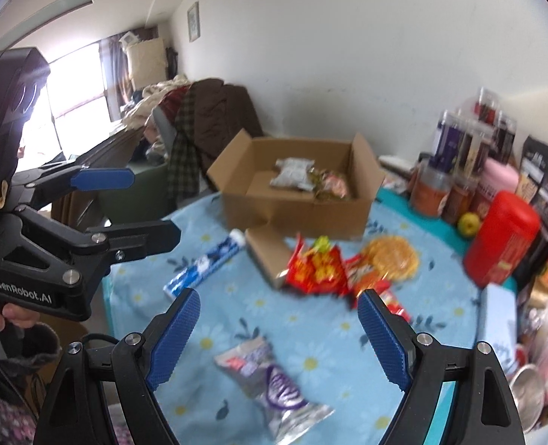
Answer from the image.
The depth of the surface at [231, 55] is 115.8 cm.
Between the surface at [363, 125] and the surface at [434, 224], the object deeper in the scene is the surface at [363, 125].
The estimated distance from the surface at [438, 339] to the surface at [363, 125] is 67.2 cm.
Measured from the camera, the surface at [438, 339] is 21.4 cm away.
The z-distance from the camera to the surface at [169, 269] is 33.7 cm.
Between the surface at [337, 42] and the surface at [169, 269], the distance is 82.8 cm.
